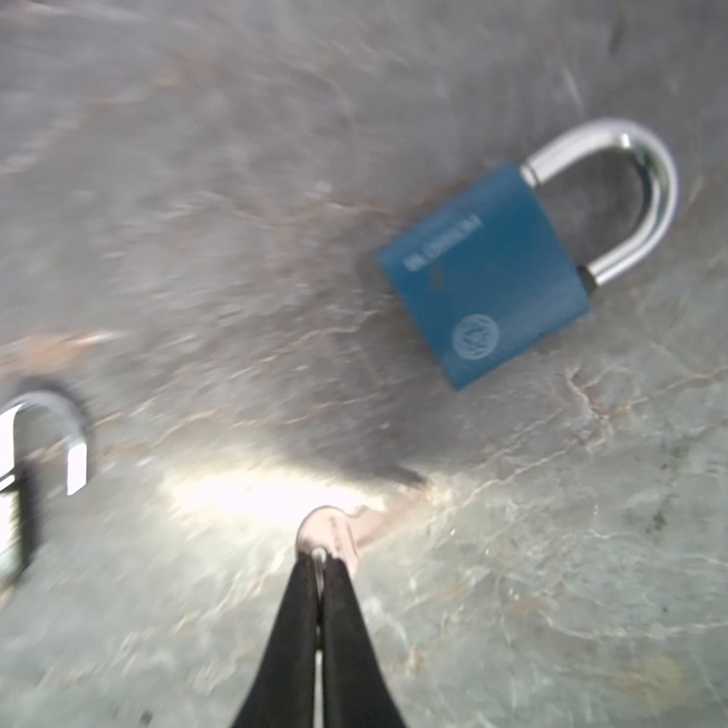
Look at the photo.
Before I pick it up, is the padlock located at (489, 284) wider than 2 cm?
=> yes
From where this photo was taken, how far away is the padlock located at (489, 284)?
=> 0.090 m
